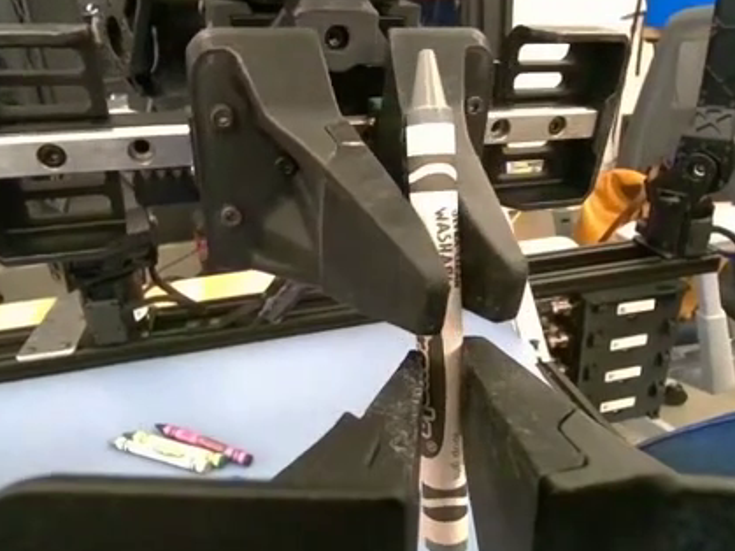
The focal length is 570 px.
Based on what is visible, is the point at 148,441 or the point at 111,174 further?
the point at 148,441

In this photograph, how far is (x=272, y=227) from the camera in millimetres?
141

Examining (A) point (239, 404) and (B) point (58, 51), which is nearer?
(B) point (58, 51)

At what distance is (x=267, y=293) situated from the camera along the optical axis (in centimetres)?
55.0

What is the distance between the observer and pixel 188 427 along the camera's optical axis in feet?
1.44

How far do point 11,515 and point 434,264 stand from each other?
0.230 feet

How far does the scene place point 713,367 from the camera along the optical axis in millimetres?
1093

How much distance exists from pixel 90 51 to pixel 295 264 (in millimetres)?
70

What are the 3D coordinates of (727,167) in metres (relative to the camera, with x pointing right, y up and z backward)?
(0.360, 0.108, -0.565)

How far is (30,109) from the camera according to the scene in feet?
0.45

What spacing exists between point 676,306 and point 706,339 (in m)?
0.55

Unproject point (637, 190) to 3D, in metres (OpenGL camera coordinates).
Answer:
(0.595, 0.188, -1.247)

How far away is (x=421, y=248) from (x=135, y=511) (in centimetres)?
6.8

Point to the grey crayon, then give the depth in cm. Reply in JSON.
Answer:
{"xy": [432, 183], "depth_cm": 9.9}

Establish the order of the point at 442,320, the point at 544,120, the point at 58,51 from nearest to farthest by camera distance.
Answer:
the point at 442,320
the point at 58,51
the point at 544,120

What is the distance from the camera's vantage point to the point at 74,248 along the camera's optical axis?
0.15m

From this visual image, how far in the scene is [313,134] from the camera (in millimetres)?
117

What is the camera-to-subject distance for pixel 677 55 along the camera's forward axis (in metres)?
1.39
